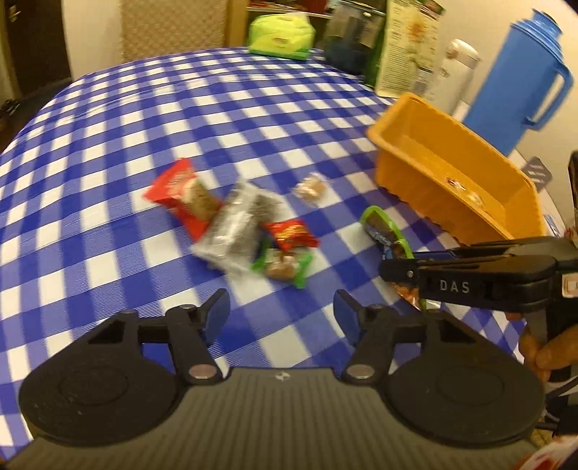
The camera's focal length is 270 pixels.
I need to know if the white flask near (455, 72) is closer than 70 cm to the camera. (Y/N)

Y

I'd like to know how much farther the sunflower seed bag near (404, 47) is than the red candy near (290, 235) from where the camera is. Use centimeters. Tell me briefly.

Approximately 20.8 cm.

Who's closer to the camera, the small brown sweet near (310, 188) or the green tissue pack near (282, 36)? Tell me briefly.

The small brown sweet is nearer the lens.

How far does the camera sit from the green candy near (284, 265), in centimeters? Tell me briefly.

The depth is 20.4 cm.

